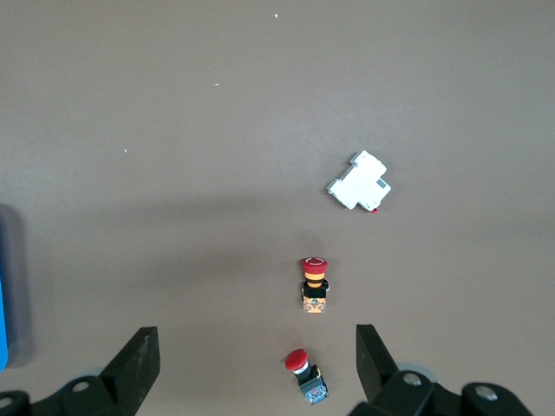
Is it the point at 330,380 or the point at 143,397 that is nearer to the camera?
the point at 143,397

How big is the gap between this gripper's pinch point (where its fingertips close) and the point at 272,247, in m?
0.35

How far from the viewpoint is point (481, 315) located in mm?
531

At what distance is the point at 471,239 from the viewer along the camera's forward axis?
20.31 inches

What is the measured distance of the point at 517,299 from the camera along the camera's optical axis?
0.53 meters

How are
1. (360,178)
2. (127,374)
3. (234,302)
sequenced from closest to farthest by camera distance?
(127,374) < (360,178) < (234,302)

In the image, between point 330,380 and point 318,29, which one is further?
point 330,380

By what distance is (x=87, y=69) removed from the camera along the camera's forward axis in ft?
1.58

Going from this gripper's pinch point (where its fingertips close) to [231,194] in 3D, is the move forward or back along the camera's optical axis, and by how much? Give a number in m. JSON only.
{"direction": "forward", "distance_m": 0.341}

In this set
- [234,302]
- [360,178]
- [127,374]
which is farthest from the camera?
[234,302]

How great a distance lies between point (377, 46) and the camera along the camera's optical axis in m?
0.48

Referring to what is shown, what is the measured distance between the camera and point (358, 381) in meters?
0.54

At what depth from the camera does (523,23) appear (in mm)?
478

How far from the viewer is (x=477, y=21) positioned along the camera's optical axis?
477 millimetres

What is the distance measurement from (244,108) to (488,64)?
36.1 cm

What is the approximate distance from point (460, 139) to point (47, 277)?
26.28 inches

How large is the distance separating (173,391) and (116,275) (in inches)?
8.34

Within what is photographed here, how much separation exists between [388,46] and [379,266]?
32.6cm

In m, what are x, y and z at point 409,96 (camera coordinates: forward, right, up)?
(0.489, 0.191, 0.165)

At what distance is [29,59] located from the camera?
47.9 centimetres

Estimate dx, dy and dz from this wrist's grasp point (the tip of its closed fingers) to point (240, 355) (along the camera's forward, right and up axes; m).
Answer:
(0.373, -0.052, -0.176)

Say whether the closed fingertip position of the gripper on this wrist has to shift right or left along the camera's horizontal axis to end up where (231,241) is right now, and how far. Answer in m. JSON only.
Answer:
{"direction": "left", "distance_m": 0.062}

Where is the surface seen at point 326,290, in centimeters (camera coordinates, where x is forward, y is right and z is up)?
(49.9, 7.0, -12.1)

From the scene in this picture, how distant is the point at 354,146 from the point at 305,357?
33.1 cm

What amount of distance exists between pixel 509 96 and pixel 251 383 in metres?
0.59

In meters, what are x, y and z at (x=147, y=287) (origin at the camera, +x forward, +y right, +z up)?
(0.522, -0.206, -0.122)

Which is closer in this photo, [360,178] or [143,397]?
[143,397]
